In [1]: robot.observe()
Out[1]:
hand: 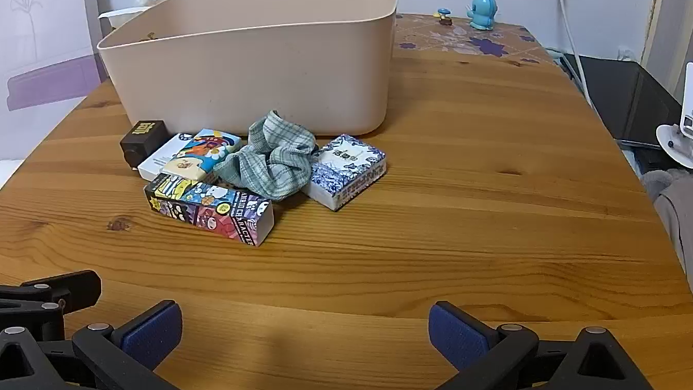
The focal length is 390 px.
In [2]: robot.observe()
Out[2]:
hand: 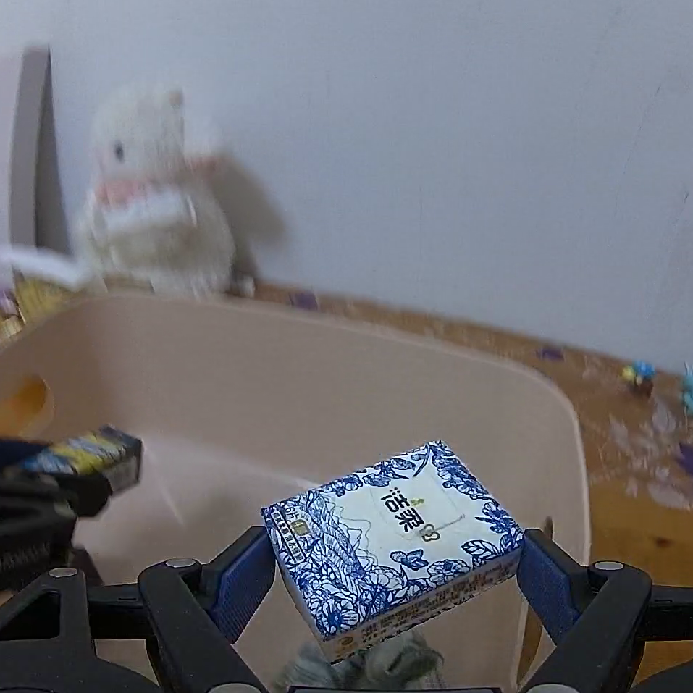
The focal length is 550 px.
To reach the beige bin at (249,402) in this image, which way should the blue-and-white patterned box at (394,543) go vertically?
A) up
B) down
A)
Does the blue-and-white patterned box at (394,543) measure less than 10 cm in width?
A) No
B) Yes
B)
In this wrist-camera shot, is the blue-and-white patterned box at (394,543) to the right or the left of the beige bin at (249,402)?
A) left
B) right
B)
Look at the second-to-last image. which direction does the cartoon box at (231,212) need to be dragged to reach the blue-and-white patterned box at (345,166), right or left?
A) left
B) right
B)
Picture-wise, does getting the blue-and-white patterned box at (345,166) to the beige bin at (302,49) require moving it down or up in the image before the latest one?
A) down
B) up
B)
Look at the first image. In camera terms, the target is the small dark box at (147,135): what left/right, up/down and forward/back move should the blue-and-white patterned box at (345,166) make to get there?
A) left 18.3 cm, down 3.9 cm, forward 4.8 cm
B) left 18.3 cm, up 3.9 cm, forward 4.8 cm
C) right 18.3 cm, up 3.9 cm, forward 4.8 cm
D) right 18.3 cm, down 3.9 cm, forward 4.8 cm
B)
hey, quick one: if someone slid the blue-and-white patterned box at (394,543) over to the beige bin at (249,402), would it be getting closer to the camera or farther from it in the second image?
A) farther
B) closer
A)
